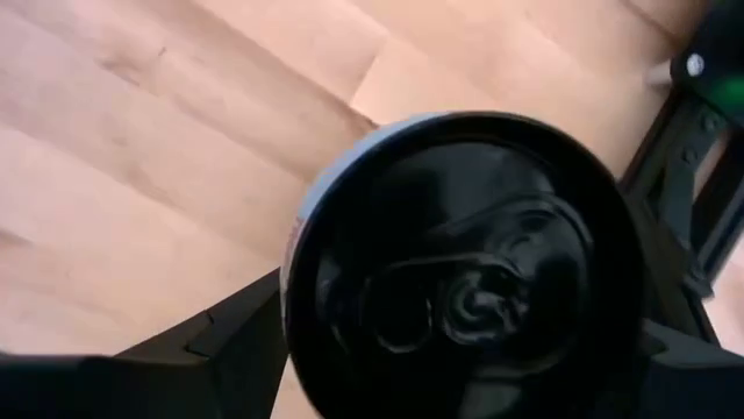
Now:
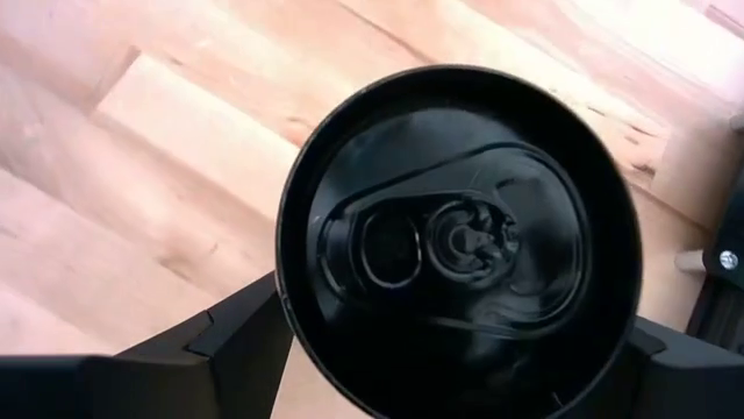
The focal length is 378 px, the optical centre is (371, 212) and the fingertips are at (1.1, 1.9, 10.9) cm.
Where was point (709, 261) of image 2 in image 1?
[676, 68]
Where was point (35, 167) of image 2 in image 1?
out of view
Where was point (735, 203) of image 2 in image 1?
[718, 11]
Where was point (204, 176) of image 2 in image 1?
out of view
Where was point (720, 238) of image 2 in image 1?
[693, 41]
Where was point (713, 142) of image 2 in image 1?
out of view
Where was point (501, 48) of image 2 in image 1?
out of view
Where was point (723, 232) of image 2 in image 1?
[697, 37]
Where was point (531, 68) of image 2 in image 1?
out of view
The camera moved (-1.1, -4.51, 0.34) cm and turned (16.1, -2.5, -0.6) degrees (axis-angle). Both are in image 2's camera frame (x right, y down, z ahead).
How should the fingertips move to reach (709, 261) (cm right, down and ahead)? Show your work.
In image 1: (676, 68)
Lens distortion: small
With the camera's turn undone = (676, 68) rotated by (-16.1, 2.5, 0.6) degrees = (685, 181)
Disparity in y = 181 - 261 = -80 px
Pixels from centre = 181 - 212 = -31 px
Depth = (focal length × move down - pixels from centre × move ahead) / disparity = (378 × (-4.51) - (-31) × 0.34) / (-80) = (-1704.78 - (-10.54)) / (-80) = -1694.24 / (-80) = 21.2 cm
Right of the camera ≈ 19.3 cm
Down from the camera ≈ 2.8 cm
From the fingertips = (right, down, depth) - fingertips = (19.3, 2.8, 21.2) - (1.1, 1.9, 10.9) = (18.2, 0.9, 10.3) cm
Would closing now pinch that exact spot? no
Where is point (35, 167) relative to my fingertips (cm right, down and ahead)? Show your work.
In image 1: out of view, so can't triangulate
Depth by eye ≈ 19.9 cm
Right of the camera ≈ -17.9 cm
Down from the camera ≈ -2.4 cm
From the fingertips = (right, down, depth) - fingertips = (-17.9, -2.4, 19.9) - (1.1, 1.9, 10.9) = (-19.0, -4.3, 9.0) cm
Would closing now pinch that exact spot? no
